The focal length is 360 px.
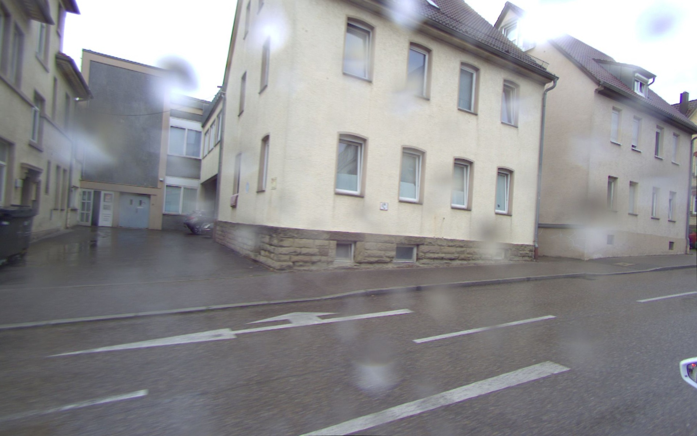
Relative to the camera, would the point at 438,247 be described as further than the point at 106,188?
No

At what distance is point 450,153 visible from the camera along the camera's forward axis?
1150 cm

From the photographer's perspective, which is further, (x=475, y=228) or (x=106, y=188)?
(x=106, y=188)

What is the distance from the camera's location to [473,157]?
39.4 ft

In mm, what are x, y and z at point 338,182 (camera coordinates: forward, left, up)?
(9755, 342, 999)

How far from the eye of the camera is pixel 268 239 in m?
8.97

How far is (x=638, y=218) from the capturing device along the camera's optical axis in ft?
58.5

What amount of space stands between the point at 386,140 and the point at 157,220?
62.5 feet

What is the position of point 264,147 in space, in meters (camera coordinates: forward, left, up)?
(10.93, 2.67, 2.15)

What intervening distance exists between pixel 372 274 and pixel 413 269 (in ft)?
4.16

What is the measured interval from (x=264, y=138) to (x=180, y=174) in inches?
626

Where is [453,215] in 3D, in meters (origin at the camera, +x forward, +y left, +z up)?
(11.72, -3.37, 0.16)

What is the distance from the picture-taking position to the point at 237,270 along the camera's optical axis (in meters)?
8.64

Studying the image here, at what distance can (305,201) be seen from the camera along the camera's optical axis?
9.09 meters

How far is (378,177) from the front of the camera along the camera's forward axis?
1017 centimetres

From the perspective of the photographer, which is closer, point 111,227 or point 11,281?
point 11,281

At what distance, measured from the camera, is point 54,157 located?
53.0 feet

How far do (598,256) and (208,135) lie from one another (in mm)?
21439

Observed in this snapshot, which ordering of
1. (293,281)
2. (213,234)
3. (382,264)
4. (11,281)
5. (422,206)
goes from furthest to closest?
(213,234), (422,206), (382,264), (293,281), (11,281)

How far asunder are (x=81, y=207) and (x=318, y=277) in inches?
771

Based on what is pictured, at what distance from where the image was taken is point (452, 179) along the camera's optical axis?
39.7ft

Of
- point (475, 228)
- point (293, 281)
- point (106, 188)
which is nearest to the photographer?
point (293, 281)

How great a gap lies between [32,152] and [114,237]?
10290 mm
